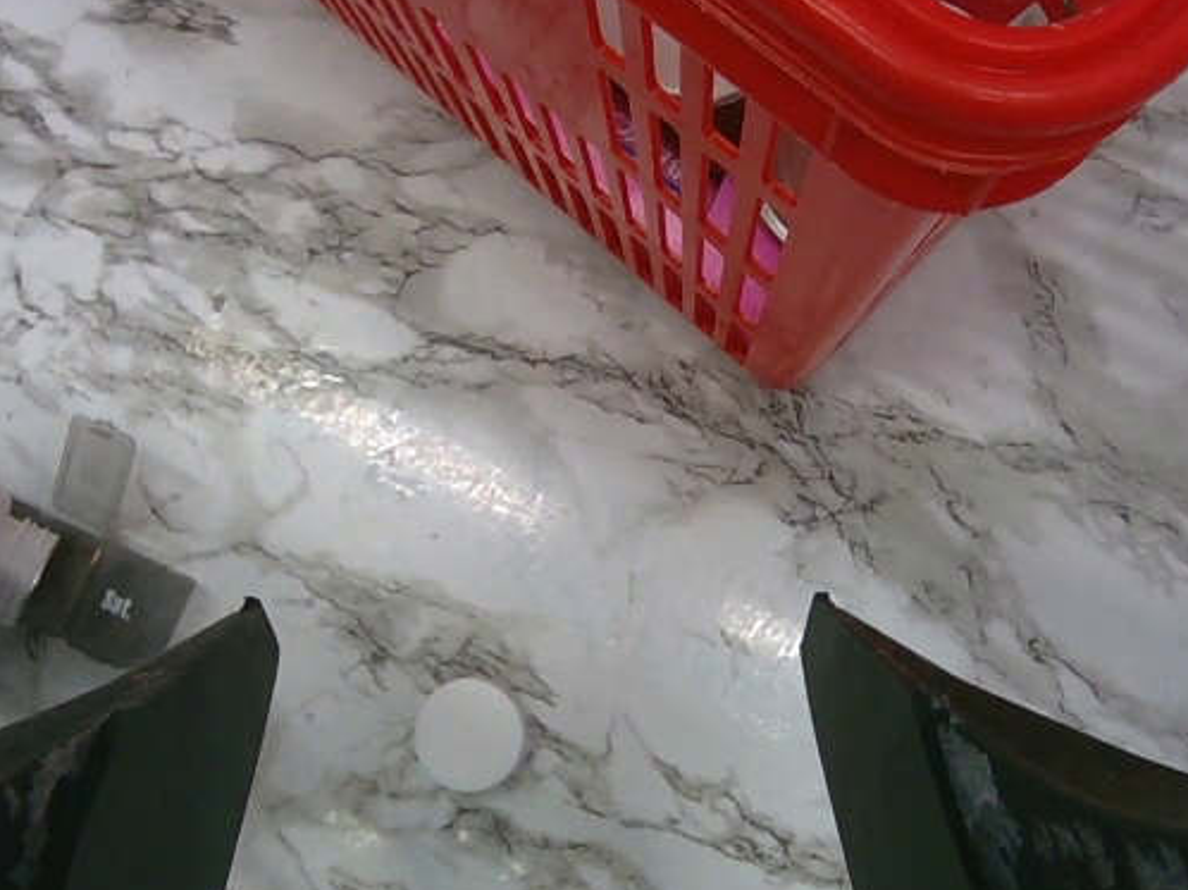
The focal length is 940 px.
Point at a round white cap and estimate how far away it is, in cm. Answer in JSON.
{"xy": [468, 731], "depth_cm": 32.5}
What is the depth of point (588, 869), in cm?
32.3
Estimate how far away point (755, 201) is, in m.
0.195
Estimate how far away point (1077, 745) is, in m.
0.088
